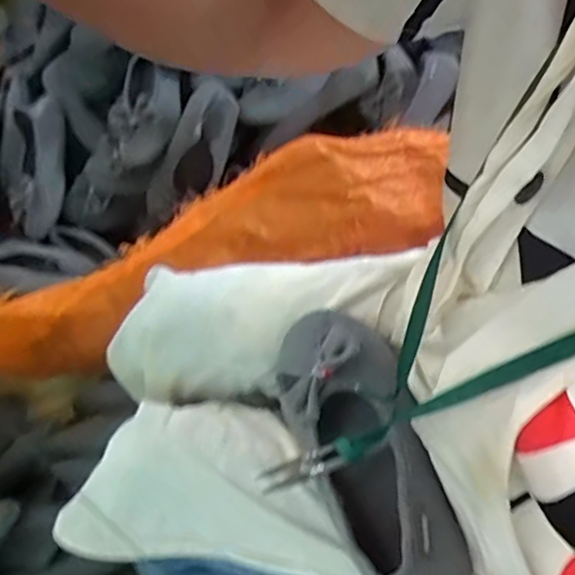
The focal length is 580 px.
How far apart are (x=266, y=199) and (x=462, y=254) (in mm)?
495

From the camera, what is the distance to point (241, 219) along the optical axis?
0.766 m

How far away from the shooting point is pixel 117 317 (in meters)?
0.817

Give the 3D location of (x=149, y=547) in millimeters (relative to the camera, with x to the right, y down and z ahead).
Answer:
(-107, 201, 439)

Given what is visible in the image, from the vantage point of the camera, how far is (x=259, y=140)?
90.2 centimetres

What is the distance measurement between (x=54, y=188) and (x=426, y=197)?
625 mm

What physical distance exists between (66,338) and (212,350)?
1.303 feet

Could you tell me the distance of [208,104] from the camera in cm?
82.3

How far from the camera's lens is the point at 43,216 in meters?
1.031

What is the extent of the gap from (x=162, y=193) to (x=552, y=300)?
72.8 cm

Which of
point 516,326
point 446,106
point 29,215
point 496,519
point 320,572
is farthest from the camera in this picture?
point 29,215

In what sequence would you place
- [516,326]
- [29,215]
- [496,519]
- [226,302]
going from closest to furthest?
[516,326] < [496,519] < [226,302] < [29,215]

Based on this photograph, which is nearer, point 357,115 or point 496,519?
point 496,519

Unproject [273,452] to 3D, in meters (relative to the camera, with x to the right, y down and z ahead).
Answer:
(-0.011, 0.132, 0.458)

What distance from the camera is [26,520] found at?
0.744 metres

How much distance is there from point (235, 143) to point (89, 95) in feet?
1.123

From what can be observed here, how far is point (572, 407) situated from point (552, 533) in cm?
14.6

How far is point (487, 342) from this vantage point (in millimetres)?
266

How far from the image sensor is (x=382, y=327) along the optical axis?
509 mm

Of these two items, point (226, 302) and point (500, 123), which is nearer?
point (500, 123)

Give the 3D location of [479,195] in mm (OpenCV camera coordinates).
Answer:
(84, -40, 256)

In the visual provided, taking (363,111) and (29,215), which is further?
(29,215)

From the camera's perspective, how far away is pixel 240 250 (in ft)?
2.605
